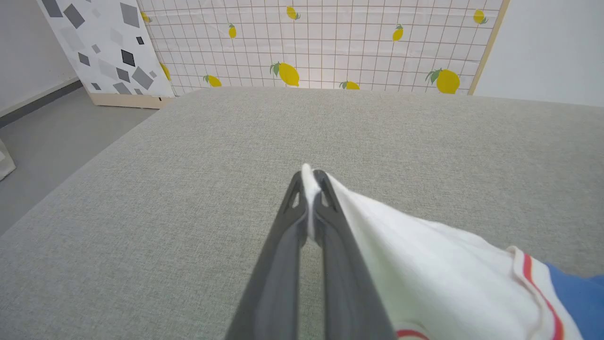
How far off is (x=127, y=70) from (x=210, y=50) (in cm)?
49.8

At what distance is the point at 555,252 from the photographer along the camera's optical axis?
0.164 metres

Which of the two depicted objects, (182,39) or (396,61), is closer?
(396,61)

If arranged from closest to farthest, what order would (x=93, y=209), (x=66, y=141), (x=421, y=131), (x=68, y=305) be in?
(x=68, y=305) → (x=93, y=209) → (x=421, y=131) → (x=66, y=141)

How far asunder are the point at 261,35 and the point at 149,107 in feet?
2.545

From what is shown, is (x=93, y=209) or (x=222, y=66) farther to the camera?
(x=222, y=66)

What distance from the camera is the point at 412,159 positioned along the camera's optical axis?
0.821 ft

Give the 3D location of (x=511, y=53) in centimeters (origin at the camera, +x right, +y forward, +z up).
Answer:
(84.8, 88.2, 43.7)

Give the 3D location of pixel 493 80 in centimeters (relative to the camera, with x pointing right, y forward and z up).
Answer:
(83.6, 96.5, 35.7)

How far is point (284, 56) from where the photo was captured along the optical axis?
92.1cm

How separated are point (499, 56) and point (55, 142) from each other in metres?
2.018

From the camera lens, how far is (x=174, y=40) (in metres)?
0.965

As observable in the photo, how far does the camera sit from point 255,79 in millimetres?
1008

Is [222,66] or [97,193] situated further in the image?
[222,66]

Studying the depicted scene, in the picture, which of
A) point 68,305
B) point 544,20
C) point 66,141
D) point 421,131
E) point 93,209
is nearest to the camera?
point 68,305

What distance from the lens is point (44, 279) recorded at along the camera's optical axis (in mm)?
178

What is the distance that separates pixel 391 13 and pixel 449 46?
0.231 meters

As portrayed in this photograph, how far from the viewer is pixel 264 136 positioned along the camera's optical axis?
307mm

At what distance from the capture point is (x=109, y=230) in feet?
0.691

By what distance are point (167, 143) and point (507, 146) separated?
42.5 cm

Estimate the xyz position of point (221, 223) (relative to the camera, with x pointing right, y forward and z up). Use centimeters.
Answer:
(-7.0, 20.7, -5.4)

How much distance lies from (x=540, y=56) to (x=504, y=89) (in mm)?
162

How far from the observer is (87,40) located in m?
1.042
